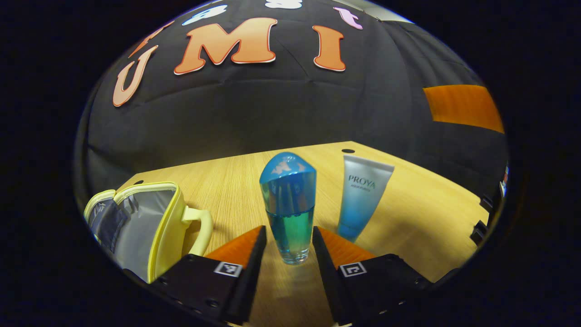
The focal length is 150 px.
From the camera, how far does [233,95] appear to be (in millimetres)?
399

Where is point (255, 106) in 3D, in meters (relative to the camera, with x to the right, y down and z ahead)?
(-0.120, -0.228, 0.444)

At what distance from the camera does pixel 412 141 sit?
0.599 metres

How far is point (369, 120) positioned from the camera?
2.035 feet

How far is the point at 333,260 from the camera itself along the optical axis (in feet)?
0.251

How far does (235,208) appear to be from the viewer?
0.821 ft

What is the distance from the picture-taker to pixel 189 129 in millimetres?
405

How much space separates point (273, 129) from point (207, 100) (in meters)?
0.270

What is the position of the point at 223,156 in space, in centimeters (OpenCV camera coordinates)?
(-25.8, -3.4, 50.8)

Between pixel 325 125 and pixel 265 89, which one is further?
pixel 325 125

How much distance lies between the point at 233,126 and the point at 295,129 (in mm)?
235

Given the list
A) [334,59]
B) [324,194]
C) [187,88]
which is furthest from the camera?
[334,59]

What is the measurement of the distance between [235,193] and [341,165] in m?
0.279

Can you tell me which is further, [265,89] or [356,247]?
[265,89]

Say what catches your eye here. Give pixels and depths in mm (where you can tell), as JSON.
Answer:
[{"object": "small yellow suitcase", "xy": [135, 223]}, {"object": "blue bottle", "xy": [288, 204], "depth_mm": 93}, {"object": "wooden table", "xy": [431, 213]}, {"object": "white-and-blue tube", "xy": [363, 195], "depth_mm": 122}]

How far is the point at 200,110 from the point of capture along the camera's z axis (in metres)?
0.386

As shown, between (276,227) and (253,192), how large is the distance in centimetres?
20.6

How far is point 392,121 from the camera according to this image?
62.7 cm
